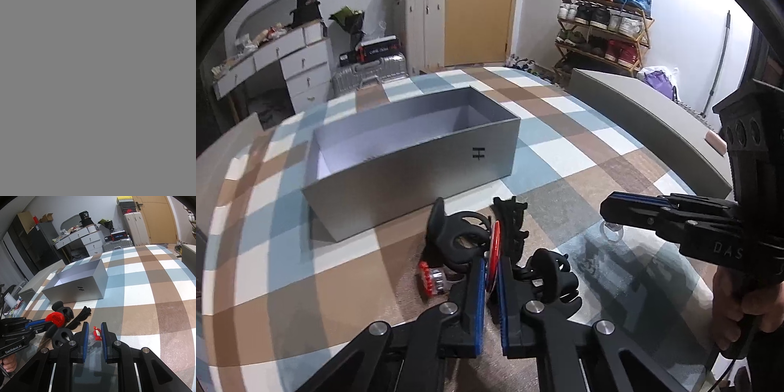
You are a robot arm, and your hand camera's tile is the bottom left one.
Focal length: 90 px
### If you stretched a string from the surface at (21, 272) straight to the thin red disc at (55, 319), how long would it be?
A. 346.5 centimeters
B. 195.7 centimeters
A

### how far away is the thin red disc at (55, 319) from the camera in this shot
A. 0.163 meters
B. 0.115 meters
A

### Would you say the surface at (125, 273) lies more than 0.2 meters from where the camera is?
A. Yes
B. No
A

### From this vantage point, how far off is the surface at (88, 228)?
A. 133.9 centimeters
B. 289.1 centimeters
A

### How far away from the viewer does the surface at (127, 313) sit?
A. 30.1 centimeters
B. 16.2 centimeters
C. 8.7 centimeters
B

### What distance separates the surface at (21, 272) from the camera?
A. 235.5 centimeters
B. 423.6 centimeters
A

